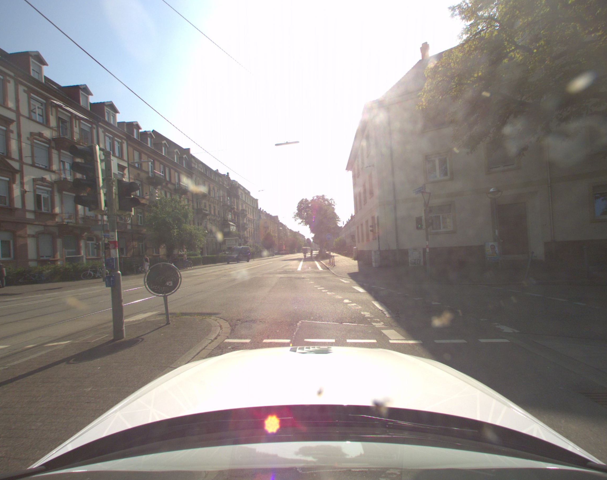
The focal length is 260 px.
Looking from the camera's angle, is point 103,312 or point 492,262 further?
point 492,262

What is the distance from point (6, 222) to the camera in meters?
18.5

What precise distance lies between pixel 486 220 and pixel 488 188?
1.73m

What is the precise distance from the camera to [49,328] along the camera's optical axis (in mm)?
5774

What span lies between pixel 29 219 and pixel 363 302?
2648 cm

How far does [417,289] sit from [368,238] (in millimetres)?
12082

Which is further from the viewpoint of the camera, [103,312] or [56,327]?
[103,312]

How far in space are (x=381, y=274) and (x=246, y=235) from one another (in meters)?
61.9

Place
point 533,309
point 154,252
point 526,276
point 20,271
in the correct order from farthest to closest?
point 154,252
point 20,271
point 526,276
point 533,309

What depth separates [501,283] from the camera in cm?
898

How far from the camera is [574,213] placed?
11.9m

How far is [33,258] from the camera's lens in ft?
65.8

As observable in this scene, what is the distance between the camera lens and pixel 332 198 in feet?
186

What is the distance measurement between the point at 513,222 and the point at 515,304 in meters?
10.7

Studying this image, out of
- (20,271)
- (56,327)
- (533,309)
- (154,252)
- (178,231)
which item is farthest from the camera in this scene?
(154,252)

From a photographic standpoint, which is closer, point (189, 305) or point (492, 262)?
point (189, 305)

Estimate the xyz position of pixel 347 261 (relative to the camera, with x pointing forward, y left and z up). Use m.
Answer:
(24.81, -4.25, -2.12)

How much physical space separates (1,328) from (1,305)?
564 centimetres

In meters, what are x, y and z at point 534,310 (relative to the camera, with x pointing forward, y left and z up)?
(5.19, -4.80, -1.44)

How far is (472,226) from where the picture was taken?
14.1 meters

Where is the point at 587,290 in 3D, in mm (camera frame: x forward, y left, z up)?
(6800, -7722, -1354)

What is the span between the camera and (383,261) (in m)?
16.1

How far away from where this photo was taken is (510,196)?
1344 centimetres
